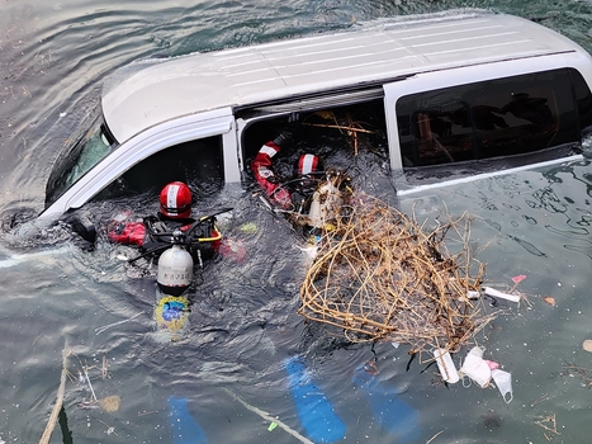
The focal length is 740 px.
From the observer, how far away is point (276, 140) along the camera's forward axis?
708cm

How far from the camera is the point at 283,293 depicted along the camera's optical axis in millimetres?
6700

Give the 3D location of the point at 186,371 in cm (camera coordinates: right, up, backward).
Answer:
(-93, -127, -634)

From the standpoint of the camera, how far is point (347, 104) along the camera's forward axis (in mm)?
6642

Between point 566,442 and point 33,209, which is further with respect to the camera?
point 33,209

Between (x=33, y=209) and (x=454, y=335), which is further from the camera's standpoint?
(x=33, y=209)

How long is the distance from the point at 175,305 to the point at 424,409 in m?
2.20

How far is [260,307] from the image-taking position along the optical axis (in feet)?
21.7

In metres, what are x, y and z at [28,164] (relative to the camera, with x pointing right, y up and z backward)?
(-3.04, 0.66, -8.34)

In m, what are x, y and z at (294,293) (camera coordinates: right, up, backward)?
(-0.01, -0.64, -6.70)

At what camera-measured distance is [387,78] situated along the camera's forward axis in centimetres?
663

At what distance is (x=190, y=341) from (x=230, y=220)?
1168 millimetres

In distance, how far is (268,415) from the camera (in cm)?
605

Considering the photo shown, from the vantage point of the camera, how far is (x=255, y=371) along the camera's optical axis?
20.7 feet

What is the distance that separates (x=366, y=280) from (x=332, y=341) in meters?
0.62

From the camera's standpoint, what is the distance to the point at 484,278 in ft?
22.9

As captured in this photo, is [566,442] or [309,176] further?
[309,176]

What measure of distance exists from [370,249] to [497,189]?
1641 millimetres

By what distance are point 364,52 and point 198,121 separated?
71.5 inches

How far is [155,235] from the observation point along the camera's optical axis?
20.7 feet

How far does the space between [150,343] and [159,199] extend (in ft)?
4.17
